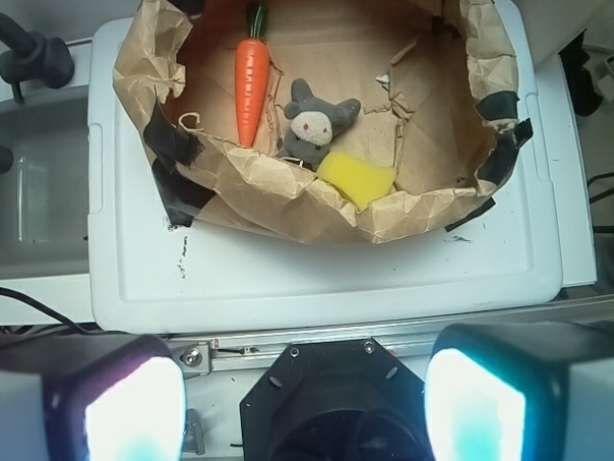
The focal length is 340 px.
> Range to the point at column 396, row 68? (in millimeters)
309 mm
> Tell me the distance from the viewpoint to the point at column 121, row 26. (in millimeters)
319 mm
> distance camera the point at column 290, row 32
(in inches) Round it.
12 in
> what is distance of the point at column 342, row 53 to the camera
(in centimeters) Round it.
31 cm
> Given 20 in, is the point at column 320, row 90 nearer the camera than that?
yes
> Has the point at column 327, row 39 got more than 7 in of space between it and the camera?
yes
